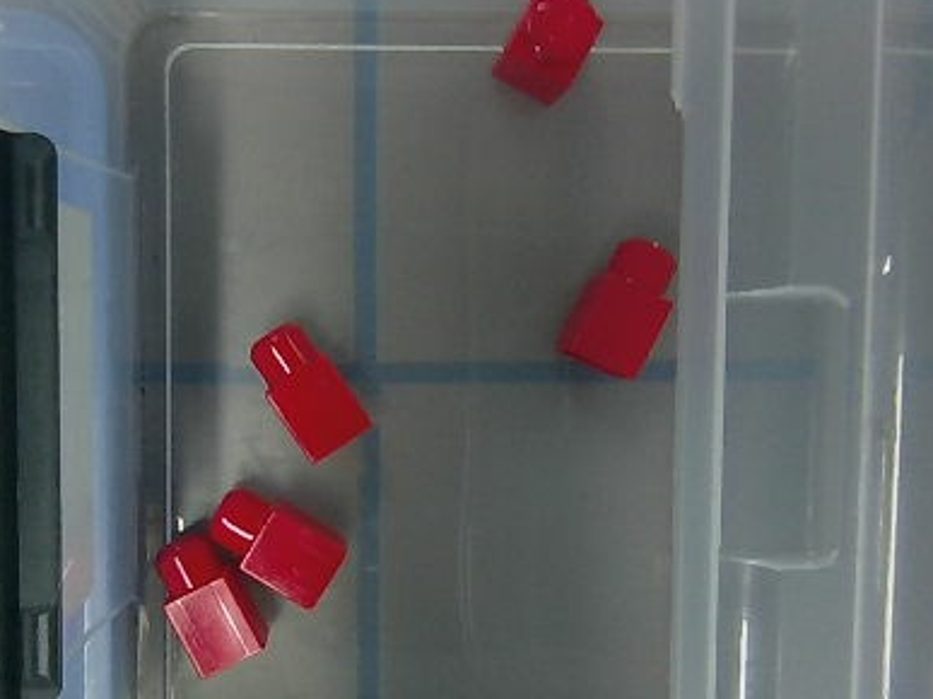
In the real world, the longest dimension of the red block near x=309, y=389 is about six centimetres.
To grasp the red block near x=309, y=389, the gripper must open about three centimetres.
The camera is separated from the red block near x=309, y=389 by forty-seven centimetres.
